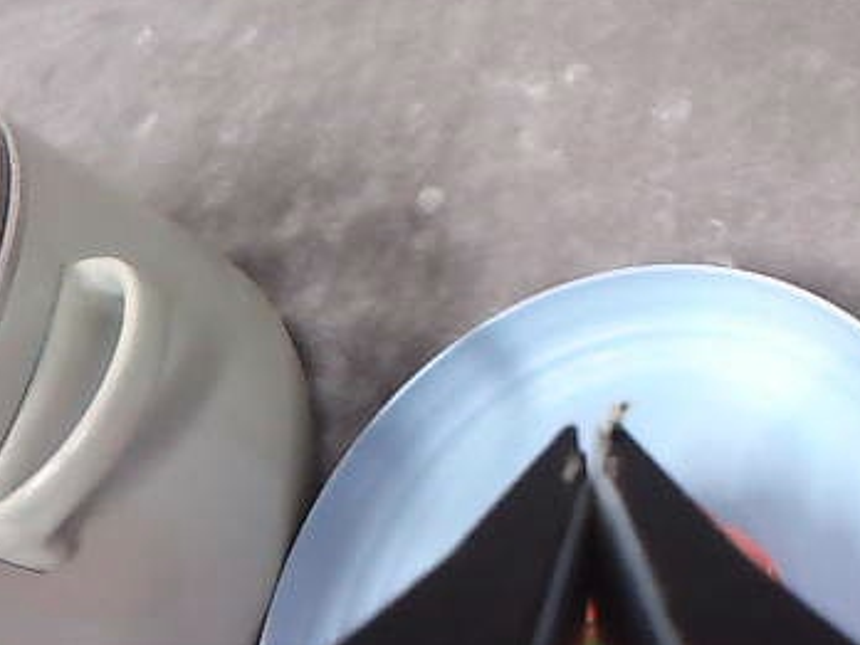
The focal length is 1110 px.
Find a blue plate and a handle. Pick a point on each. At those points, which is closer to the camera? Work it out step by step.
Blue plate: at (762, 396), depth: about 30.4 cm
Handle: at (21, 507), depth: about 24.1 cm
Comparison: 24.1 < 30.4
Closer: handle
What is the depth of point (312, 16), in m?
0.535
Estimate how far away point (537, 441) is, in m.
0.334
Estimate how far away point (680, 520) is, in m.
0.103
